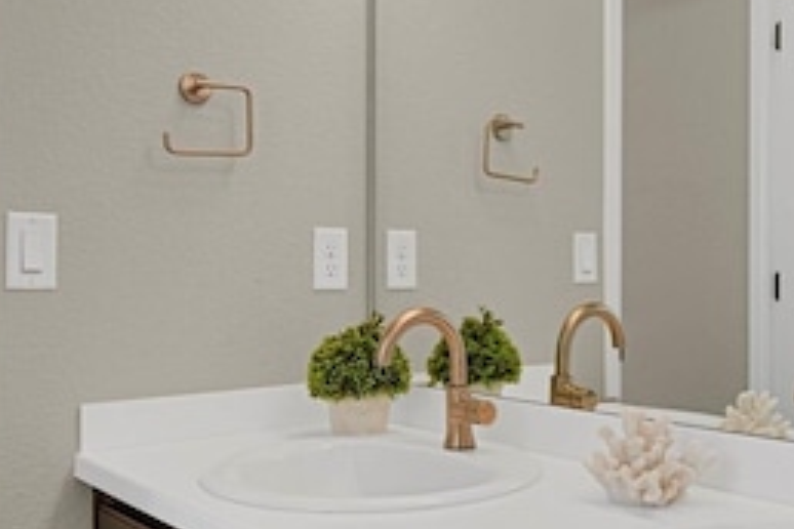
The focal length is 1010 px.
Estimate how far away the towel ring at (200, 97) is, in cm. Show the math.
Edges: (160, 135), (256, 135)
Real size ~ 17.0 cm
Size in the image = 256 - 160 = 96 px
Depth = focal length * real size / size in the image = 1010 * 17.0 / 96 = 178.9 cm
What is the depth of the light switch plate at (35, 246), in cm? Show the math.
Edges: (32, 212), (32, 291)
Real size ~ 12.6 cm
Size in the image = 291 - 212 = 79 px
Depth = focal length * real size / size in the image = 1010 * 12.6 / 79 = 161.1 cm
